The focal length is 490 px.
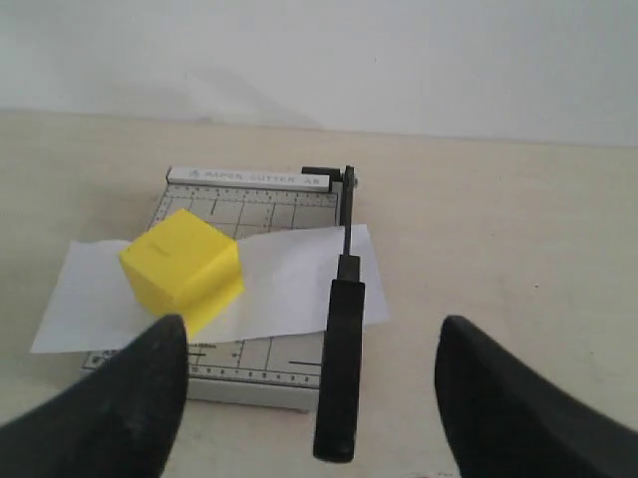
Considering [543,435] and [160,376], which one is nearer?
[543,435]

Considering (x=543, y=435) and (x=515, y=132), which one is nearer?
(x=543, y=435)

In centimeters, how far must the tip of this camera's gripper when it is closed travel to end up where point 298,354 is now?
25.4

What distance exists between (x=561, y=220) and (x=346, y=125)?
0.872 feet

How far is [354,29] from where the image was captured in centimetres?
52.5

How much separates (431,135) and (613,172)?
0.205 meters

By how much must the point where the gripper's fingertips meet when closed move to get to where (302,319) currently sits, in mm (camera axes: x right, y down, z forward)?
(-9, 48, 258)

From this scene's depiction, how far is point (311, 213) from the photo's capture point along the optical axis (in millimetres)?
467

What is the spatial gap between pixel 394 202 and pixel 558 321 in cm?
19.1

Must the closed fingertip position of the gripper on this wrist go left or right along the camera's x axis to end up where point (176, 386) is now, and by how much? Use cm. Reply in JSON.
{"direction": "left", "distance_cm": 3.0}

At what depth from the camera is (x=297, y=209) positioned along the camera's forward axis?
47.1cm

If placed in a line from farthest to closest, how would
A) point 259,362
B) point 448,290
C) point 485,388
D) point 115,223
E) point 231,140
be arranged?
point 231,140
point 115,223
point 448,290
point 259,362
point 485,388

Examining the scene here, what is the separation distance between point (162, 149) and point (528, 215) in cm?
42.1

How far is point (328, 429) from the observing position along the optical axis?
0.217 meters

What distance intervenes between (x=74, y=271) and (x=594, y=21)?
53.7cm

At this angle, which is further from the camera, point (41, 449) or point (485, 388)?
point (485, 388)

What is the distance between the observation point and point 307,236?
0.443 meters

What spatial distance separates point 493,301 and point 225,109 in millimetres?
388

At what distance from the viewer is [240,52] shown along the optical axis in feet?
1.847

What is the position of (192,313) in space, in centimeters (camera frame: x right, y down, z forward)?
(-8.8, 7.4, 35.8)

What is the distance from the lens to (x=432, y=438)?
35.9cm

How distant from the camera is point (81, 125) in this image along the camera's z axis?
63.3cm

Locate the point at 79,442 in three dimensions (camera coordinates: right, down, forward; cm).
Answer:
(-3.2, 3.1, 6.7)

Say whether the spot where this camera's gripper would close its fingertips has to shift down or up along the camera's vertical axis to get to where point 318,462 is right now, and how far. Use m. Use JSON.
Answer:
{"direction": "down", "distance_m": 0.142}

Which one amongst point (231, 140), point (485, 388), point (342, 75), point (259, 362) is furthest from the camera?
point (231, 140)

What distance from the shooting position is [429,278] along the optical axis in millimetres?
458

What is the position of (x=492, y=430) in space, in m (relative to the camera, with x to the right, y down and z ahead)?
(0.032, 0.040, 0.090)
